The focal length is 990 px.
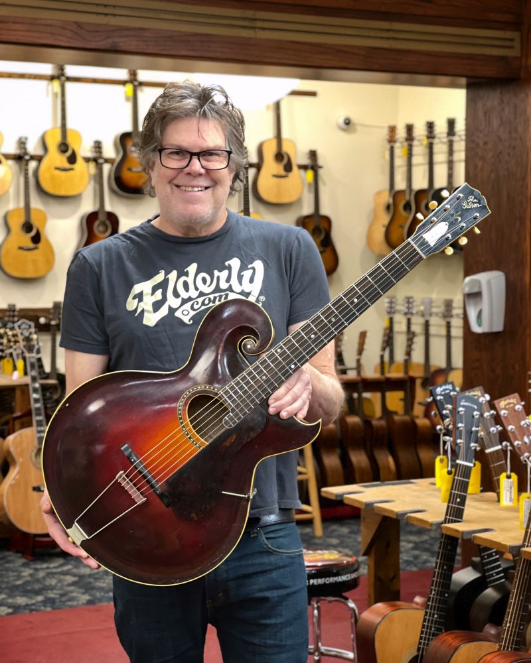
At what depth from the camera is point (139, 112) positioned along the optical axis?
7.05 metres

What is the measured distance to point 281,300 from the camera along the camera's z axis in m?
1.87

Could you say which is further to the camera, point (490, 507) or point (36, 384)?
point (36, 384)

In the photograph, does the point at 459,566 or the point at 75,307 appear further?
the point at 459,566

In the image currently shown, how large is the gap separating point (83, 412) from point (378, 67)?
2.42 m

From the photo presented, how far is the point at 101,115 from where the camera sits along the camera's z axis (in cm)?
691

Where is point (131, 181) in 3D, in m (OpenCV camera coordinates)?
(-0.93, -1.03, 6.85)

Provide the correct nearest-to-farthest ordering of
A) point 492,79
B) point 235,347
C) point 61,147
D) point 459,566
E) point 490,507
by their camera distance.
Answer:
point 235,347
point 490,507
point 492,79
point 459,566
point 61,147

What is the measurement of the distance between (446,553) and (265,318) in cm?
167

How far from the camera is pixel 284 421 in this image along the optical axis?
171 centimetres

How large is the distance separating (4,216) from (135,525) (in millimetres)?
5230

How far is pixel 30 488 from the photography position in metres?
5.42

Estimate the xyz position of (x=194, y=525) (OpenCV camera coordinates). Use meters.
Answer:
(-0.12, 0.34, 1.74)

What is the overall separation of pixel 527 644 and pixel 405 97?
5349 mm

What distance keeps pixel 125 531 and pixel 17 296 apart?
5247 mm

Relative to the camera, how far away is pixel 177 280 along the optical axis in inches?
73.0

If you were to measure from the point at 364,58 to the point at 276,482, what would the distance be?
2.28 m

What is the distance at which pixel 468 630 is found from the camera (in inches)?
131

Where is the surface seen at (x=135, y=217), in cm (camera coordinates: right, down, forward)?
(-92, -81, 703)

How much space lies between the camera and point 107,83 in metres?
6.91

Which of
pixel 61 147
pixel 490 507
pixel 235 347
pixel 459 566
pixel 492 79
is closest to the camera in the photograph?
pixel 235 347

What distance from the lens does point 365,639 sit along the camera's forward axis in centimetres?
316

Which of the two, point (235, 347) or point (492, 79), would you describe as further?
point (492, 79)
